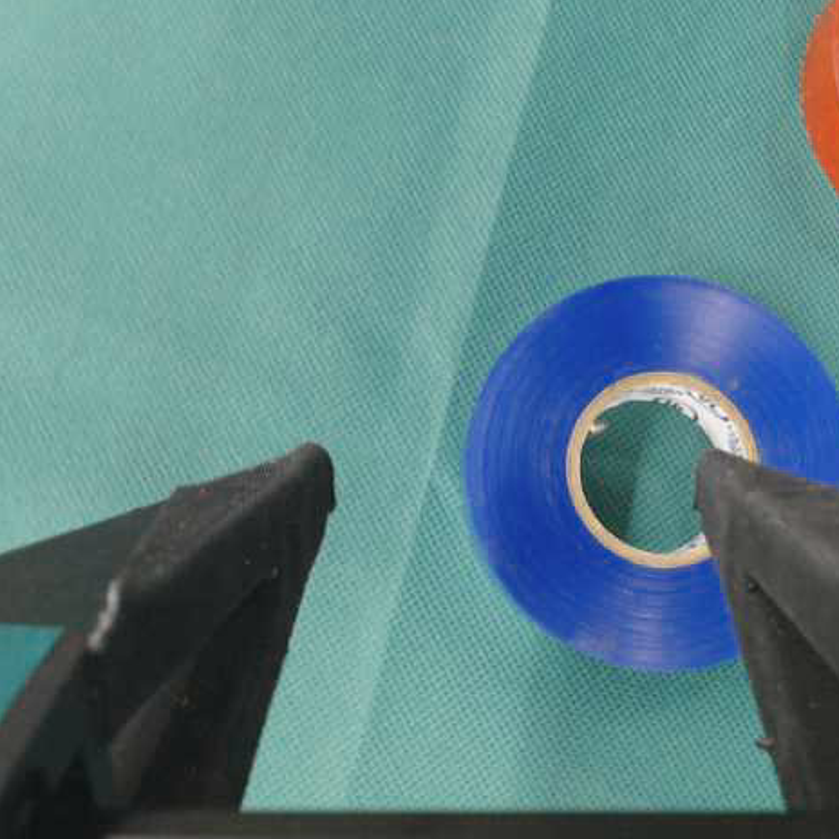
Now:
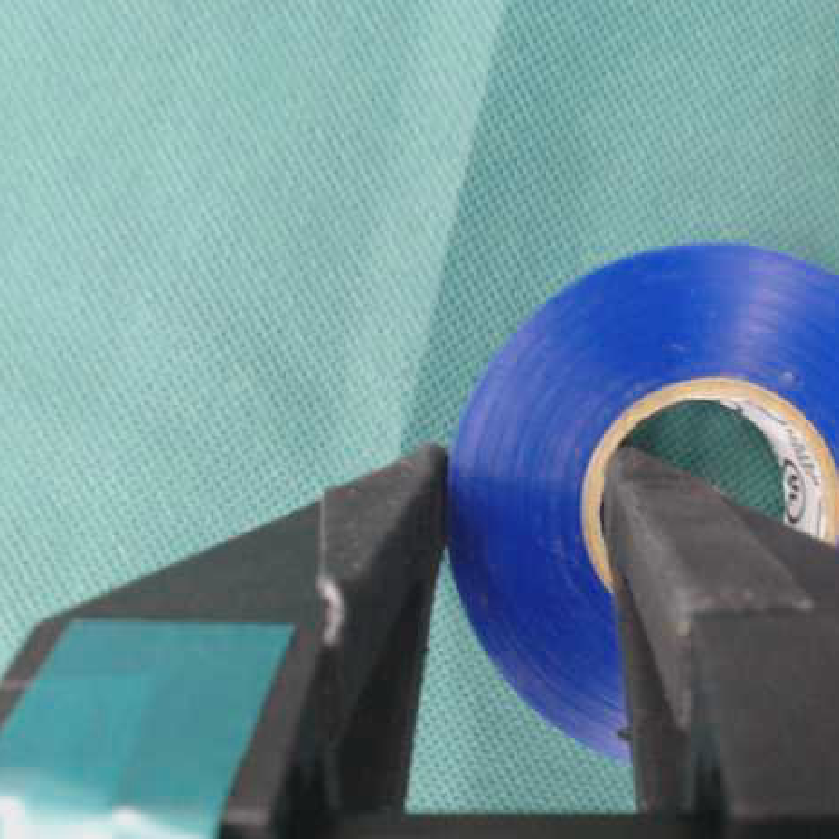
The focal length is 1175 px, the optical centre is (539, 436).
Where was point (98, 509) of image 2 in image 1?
[222, 428]
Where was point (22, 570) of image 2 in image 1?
[163, 472]
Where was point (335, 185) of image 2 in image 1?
[406, 195]
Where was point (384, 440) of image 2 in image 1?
[439, 384]
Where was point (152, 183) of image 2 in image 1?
[271, 190]
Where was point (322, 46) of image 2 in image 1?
[399, 95]
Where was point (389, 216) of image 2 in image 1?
[446, 218]
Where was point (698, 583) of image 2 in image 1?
on the gripper
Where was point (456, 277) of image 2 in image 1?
[495, 265]
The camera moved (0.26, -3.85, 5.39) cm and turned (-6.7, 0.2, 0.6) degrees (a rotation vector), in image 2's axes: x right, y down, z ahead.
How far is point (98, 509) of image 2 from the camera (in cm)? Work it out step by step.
Same point in image 1: (222, 428)
Lens distortion: small
Corrected for the turn = (222, 428) rotated by (6.7, -0.2, -0.6) degrees = (214, 293)
Disparity in y = 293 - 509 = -216 px
Pixels from centre = 293 - 436 = -143 px
Depth = (focal length × move down - pixels from centre × move ahead) / disparity = (1175 × (-3.85) - (-143) × 5.39) / (-216) = (-4523.75 - (-770.77)) / (-216) = -3752.98 / (-216) = 17.4 cm
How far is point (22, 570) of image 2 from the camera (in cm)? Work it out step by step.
Same point in image 1: (163, 472)
Lens distortion: small
Corrected for the turn = (163, 472) rotated by (6.7, -0.2, -0.6) degrees = (157, 338)
Disparity in y = 338 - 570 = -232 px
Pixels from centre = 338 - 436 = -98 px
Depth = (focal length × move down - pixels from centre × move ahead) / disparity = (1175 × (-3.85) - (-98) × 5.39) / (-232) = (-4523.75 - (-528.22)) / (-232) = -3995.53 / (-232) = 17.2 cm
